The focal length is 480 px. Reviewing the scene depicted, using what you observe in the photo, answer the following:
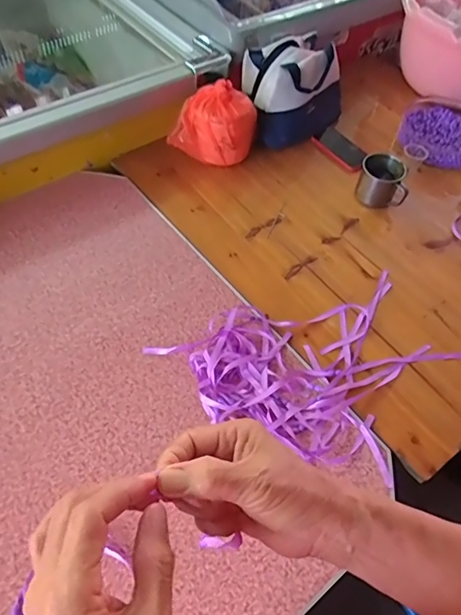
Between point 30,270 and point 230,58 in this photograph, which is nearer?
point 30,270

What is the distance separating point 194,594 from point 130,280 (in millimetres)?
481

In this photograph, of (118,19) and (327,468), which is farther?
(118,19)

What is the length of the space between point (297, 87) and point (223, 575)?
87.8cm

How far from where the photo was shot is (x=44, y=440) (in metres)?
0.66

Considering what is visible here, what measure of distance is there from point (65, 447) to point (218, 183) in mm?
591

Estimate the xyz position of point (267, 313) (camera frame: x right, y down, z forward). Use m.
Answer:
(0.064, 0.011, 0.826)

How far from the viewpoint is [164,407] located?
0.70 metres

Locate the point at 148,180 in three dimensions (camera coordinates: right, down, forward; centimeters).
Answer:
(-16.5, -25.7, 96.5)

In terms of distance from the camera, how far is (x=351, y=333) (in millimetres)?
789

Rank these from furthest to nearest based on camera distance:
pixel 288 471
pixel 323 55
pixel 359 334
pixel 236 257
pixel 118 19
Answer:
1. pixel 118 19
2. pixel 323 55
3. pixel 236 257
4. pixel 359 334
5. pixel 288 471

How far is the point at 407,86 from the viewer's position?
48.98 inches

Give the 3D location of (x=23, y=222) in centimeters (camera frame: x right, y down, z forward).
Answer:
(-38.2, -15.7, 87.9)

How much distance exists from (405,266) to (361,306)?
0.13m

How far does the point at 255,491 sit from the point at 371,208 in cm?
78.6

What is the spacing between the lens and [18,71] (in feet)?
4.17

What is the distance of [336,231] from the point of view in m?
0.92

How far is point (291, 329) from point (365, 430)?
0.20m

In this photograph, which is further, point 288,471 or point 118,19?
point 118,19

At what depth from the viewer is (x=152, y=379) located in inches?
28.46

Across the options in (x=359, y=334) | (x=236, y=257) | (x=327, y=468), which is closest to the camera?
(x=327, y=468)

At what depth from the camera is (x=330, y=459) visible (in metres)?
0.67

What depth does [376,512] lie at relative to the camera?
31.2 cm
